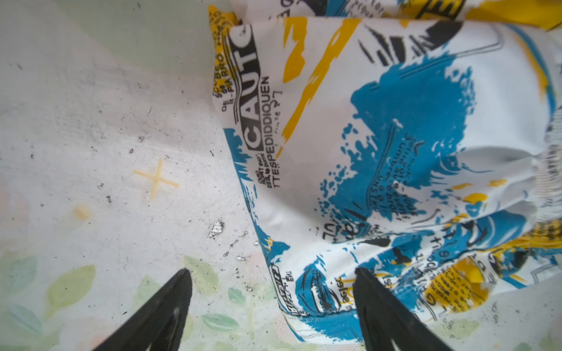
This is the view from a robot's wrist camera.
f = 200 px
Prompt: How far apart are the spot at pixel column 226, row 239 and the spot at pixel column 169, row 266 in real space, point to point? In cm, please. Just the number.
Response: 5.5

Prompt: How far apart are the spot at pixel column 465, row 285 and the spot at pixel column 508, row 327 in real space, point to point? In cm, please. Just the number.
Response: 18.7

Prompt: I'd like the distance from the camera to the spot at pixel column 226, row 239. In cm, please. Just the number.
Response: 17.0

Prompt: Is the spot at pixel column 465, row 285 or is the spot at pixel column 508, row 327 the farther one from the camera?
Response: spot at pixel column 508, row 327

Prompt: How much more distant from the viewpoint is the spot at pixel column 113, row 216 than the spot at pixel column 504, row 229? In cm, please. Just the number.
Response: 3.8

